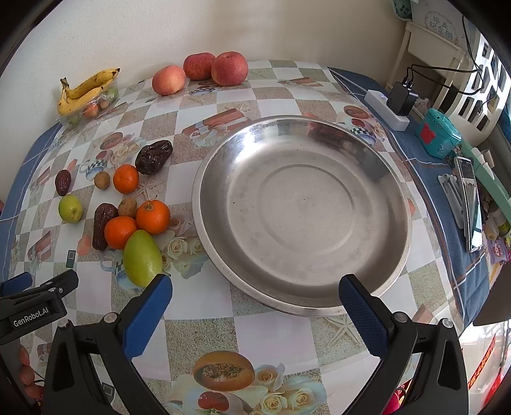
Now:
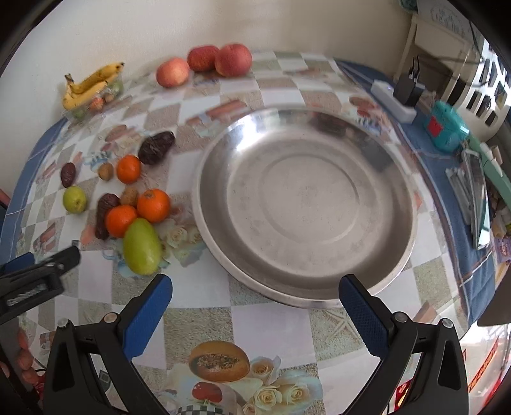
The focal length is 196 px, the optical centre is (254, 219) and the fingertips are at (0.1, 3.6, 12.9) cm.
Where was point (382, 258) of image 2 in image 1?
[378, 265]
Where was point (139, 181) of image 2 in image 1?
[136, 191]
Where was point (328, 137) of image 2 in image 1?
[325, 148]
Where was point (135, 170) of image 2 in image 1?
[133, 180]
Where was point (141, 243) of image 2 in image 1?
[141, 255]
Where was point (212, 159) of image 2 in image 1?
[211, 170]
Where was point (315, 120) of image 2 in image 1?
[314, 132]
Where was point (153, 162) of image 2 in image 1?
[151, 172]
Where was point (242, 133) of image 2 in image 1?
[240, 144]
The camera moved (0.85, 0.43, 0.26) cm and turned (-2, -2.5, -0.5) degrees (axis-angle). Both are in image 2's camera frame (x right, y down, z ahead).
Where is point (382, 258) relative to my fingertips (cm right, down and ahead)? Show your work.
Same point in image 1: (378, 265)
Lens distortion: too large to triangulate
Depth ≈ 15.9 cm
Right of the camera ≈ 12.4 cm
Down from the camera ≈ 3.8 cm
Offset = (right, down, depth) - fingertips = (12.4, 3.8, 15.9) - (0.1, 3.6, 12.9) = (12.3, 0.2, 3.0) cm
Between the fingers? no
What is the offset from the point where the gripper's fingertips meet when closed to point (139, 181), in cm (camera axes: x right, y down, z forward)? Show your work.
Same point in image 1: (136, 191)
Lens distortion: too large to triangulate
Depth ≈ 21.9 cm
Right of the camera ≈ -14.9 cm
Down from the camera ≈ -4.9 cm
Offset = (right, down, depth) - fingertips = (-14.9, -4.9, 21.9) - (0.1, 3.6, 12.9) = (-15.0, -8.5, 9.0) cm
Between the fingers? no
